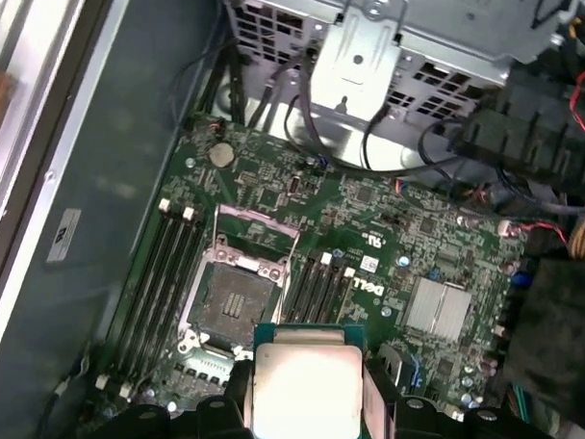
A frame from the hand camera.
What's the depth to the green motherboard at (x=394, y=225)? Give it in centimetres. 32.0 cm
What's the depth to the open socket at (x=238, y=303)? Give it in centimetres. 31.3 cm
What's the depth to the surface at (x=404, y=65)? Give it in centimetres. 26.4 cm
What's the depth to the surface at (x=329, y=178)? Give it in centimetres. 32.1 cm
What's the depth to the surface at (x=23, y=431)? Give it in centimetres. 23.0 cm
